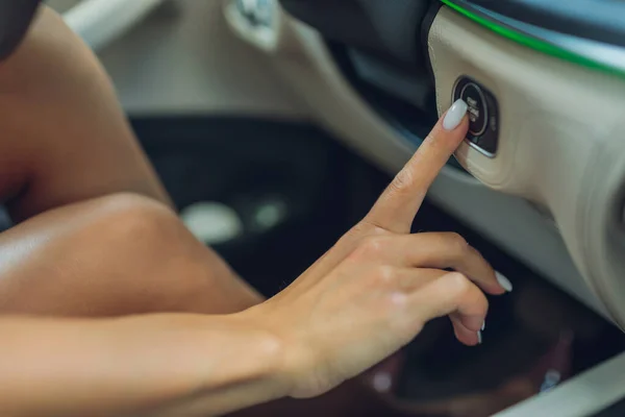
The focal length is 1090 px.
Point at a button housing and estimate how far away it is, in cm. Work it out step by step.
Pixel: (479, 115)
Edges: (466, 76), (493, 156)
Size in the image = √((493 − 466)² + (156 − 76)²) = 84 px
Physical size ≈ 4.5 cm
Depth = focal length × physical size ÷ size in the image = 1090 × 4.5 ÷ 84 = 58.4 cm
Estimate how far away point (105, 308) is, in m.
0.62
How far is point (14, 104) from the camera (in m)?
0.68
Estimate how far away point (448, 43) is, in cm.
58.0
